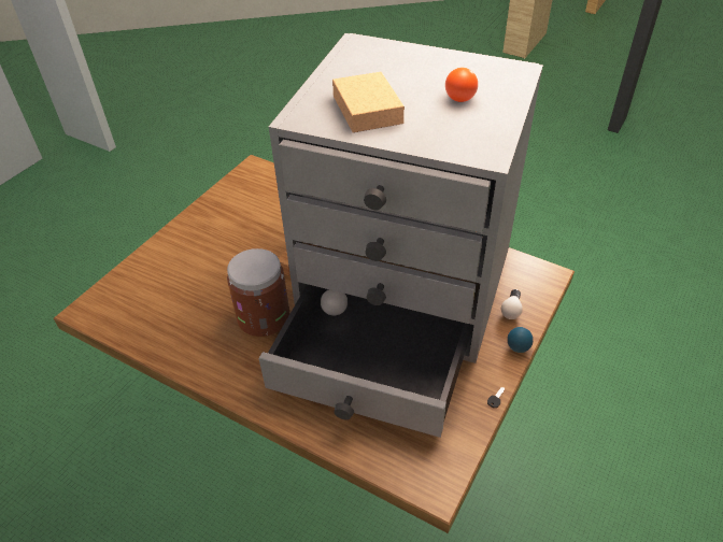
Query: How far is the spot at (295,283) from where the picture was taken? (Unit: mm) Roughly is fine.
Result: 1006 millimeters
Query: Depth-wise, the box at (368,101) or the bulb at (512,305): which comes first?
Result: the box
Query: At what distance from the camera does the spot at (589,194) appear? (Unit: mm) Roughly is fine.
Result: 2375 millimeters
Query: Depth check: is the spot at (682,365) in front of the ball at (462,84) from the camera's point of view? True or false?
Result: false
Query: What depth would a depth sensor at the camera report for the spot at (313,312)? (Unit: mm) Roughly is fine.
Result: 1053 millimeters
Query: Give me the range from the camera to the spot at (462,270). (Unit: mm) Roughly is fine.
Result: 849 millimeters
